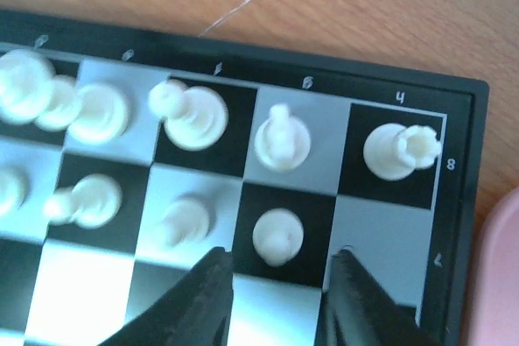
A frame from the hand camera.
**Question:** how much do we translate the arm in the plane perpendicular to the gripper's axis to target the pink tray at <512, 315>
Give it in centimeters. Use a full sentence.
**Answer:** 8.3 centimeters to the right and 3.7 centimeters down should do it.

**Question:** Up or down in my own frame, to aim at the board at <74, 282>? Tell me briefly.
**Answer:** Down.

**Question:** How far forward is the board at <74, 282>, measured from the fingertips along where the gripper points (centimeters)? Tell me briefly.
**Answer:** Estimated 1.0 centimeters.

**Question:** For alignment with the board at <74, 282>, would you move the gripper left or right? Tell me briefly.
**Answer:** Left, as far as I can tell.

**Question:** Could you estimate how far the pink tray at <512, 315> is from the camera (centimeters)? Tell me briefly.
**Answer:** 12.3 centimeters.

